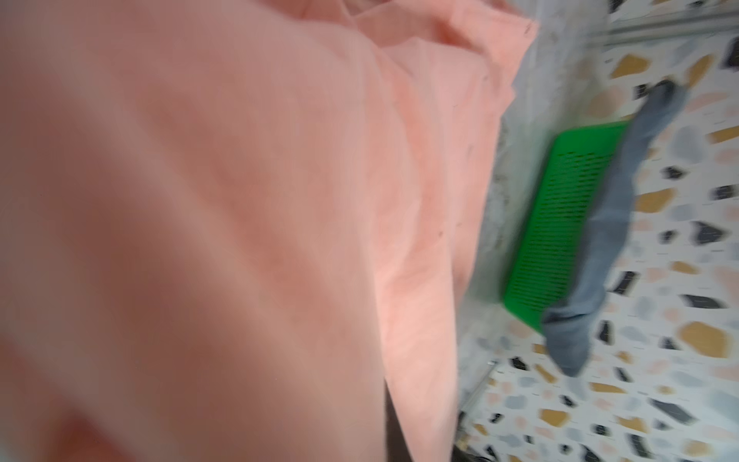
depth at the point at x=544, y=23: 26 cm.
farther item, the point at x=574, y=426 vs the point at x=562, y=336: The point at x=574, y=426.
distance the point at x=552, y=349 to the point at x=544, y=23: 40 cm.
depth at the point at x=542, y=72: 29 cm.
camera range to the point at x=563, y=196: 39 cm.
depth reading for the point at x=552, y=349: 40 cm.
